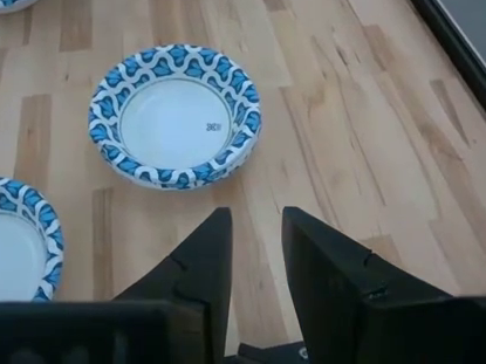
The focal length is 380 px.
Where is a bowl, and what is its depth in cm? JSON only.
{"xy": [176, 102], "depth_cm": 46.3}
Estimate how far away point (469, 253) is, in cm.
38.3
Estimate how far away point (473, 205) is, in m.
0.410
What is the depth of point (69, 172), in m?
0.432
